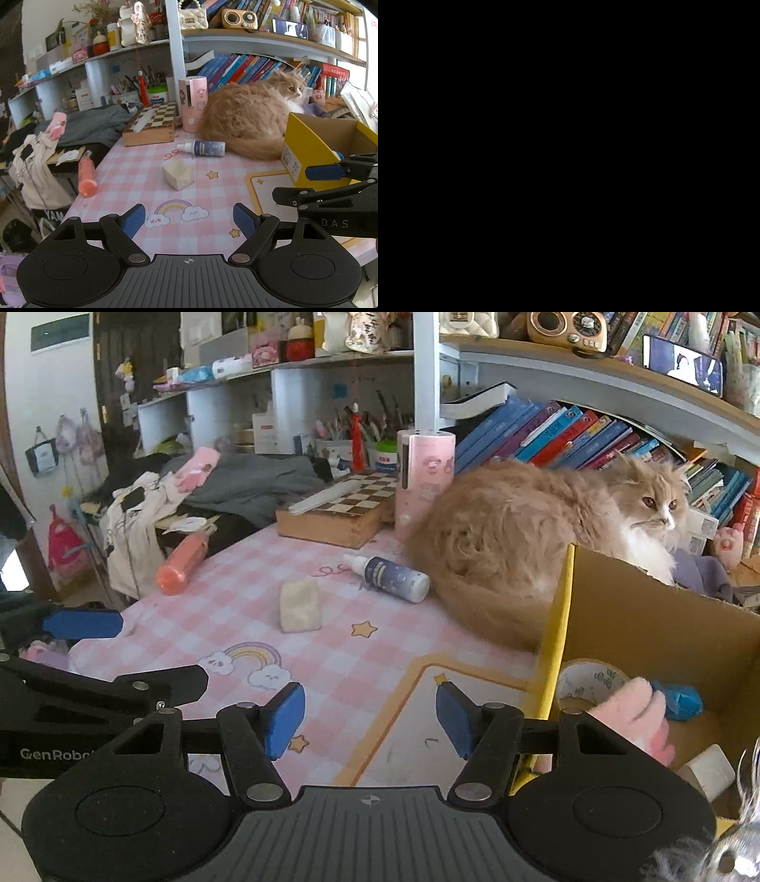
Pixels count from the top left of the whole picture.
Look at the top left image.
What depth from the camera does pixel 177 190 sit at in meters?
0.325

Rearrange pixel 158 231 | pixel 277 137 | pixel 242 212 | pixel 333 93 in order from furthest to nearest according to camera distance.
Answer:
pixel 333 93
pixel 277 137
pixel 158 231
pixel 242 212

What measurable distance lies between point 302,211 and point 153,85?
79.9cm

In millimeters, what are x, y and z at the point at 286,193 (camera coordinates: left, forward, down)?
(-91, 148, 29)

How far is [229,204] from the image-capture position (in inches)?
11.28

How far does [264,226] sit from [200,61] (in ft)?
2.105

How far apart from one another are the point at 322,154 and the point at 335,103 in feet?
1.993

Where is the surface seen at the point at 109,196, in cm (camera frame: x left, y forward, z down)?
(16.3, 32.6, 6.5)

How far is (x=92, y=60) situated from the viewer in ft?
1.952

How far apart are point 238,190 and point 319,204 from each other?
0.217 m

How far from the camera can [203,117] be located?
49.0 centimetres

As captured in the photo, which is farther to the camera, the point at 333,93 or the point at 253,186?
the point at 333,93

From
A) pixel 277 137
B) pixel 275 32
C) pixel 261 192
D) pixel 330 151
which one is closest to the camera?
pixel 330 151

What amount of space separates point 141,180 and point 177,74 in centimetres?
41.1

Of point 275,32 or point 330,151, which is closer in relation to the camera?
point 330,151

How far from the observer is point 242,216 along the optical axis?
11.9cm

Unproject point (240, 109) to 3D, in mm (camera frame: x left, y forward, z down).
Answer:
(-122, 402, -129)

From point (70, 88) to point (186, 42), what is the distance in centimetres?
76.0

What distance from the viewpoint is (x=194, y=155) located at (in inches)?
16.56

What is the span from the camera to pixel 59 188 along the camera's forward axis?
49.1 centimetres

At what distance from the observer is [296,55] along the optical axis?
645 mm

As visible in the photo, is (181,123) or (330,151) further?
(181,123)

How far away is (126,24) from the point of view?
1.395ft
